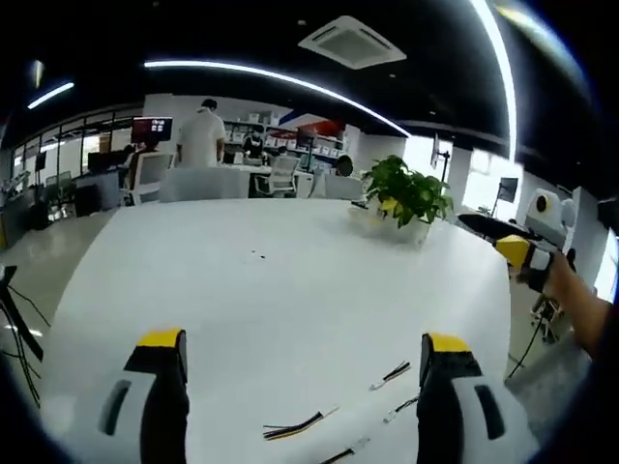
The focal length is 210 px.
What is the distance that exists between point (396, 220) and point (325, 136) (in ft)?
19.741

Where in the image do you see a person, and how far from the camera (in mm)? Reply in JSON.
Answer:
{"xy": [201, 135], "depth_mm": 1811}

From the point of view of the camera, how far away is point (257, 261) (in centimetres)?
47.0

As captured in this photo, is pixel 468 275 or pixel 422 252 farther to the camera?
pixel 422 252

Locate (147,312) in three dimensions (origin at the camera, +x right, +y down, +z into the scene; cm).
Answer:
(-26.2, 11.8, 24.3)

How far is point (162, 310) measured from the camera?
0.852ft

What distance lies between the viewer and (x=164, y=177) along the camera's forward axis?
31.11 inches

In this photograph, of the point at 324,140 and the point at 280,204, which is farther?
the point at 324,140

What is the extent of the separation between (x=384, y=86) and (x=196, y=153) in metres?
3.713

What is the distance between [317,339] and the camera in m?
0.282

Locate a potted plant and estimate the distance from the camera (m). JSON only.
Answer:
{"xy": [406, 193], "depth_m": 0.672}

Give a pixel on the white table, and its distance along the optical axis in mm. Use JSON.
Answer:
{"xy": [280, 280], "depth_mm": 412}

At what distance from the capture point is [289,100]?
4.790m

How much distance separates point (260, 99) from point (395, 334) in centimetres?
601.8

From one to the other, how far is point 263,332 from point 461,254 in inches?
37.09

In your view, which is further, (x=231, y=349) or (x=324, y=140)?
(x=324, y=140)

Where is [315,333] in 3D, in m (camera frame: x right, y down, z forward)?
(0.013, 0.144, 0.294)

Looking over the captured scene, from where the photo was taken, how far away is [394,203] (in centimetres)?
67.3

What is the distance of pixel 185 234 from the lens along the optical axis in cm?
52.9

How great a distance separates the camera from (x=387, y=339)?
0.292 metres
